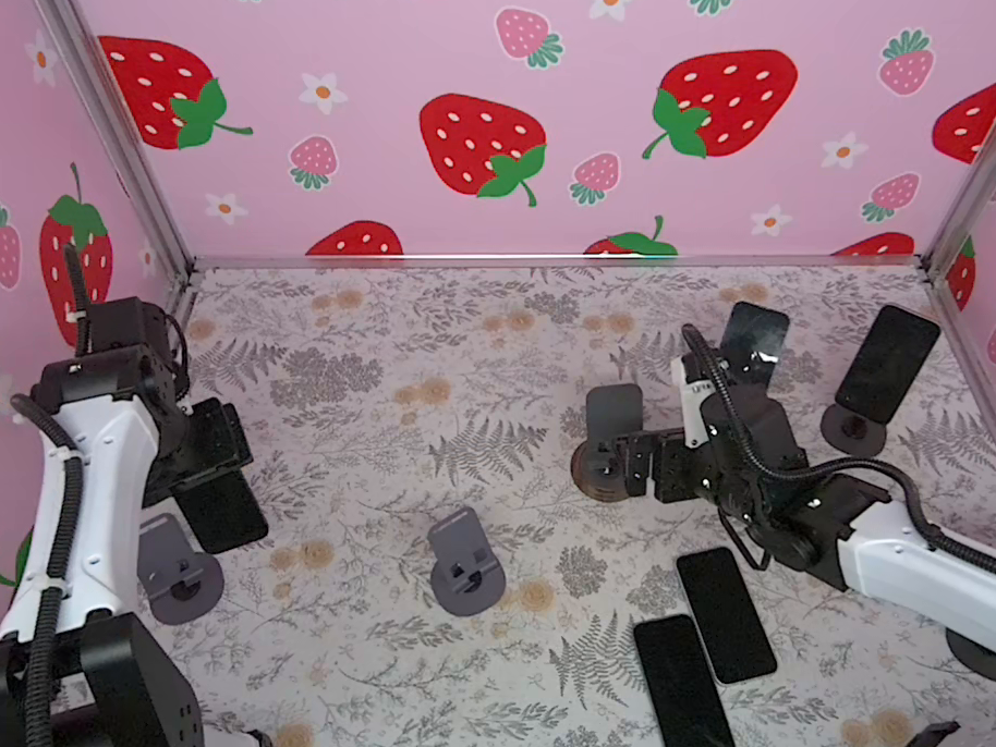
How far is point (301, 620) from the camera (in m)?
0.888
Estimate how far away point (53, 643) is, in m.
0.420
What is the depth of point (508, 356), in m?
1.122
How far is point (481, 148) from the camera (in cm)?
111.6
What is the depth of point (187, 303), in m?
1.207
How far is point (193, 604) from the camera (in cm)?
89.7
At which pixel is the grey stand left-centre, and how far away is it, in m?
(468, 579), 0.859 m
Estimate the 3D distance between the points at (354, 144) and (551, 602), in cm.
66.6
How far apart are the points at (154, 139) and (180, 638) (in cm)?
65.7
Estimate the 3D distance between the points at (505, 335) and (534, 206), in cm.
20.7
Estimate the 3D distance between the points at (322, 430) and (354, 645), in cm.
28.7
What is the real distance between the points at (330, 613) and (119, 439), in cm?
44.0
